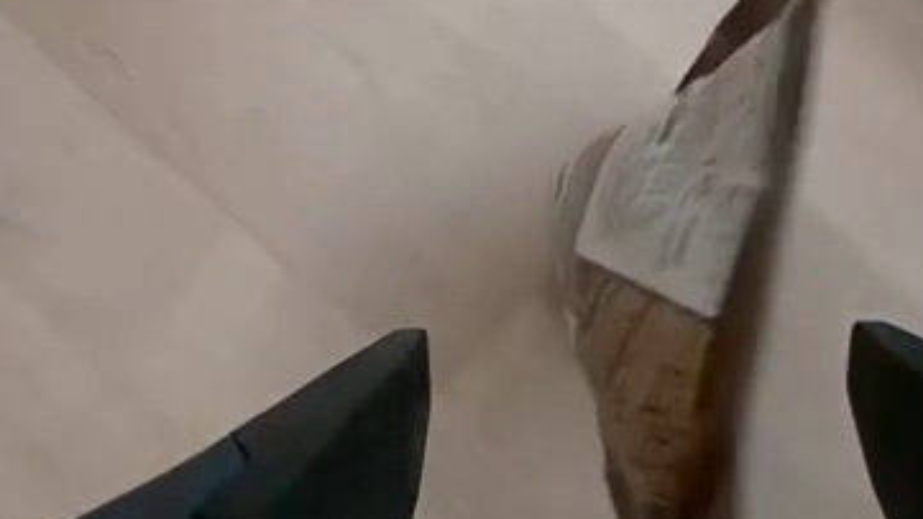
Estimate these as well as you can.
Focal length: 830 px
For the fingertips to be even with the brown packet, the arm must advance 1.6cm.
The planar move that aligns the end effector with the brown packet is 0.6cm to the right and 1.9cm up.
